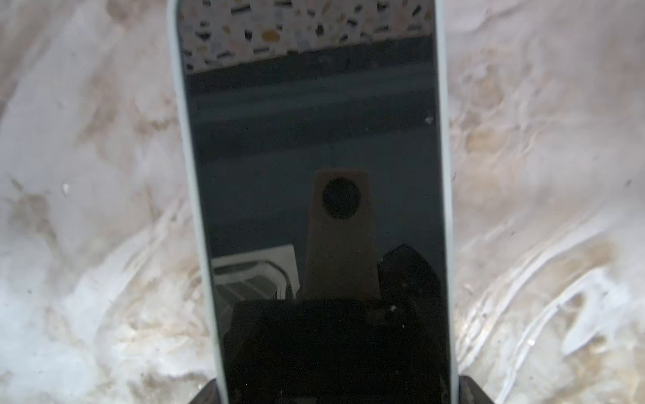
A string stretched from the spot at pixel [644, 315] to the spot at pixel [289, 82] would measure 5.4 inches.
Of the spot at pixel [644, 315] and the spot at pixel [37, 384], the one nearer the lens is the spot at pixel [644, 315].
Between the spot at pixel [67, 98] and the spot at pixel [289, 82], the lens is nearest to the spot at pixel [289, 82].
In terms of distance to the camera, between the spot at pixel [389, 307] and the spot at pixel [58, 388] the larger belongs to the spot at pixel [58, 388].
The estimated depth of the spot at pixel [535, 399] from the camera is 3.7 inches.
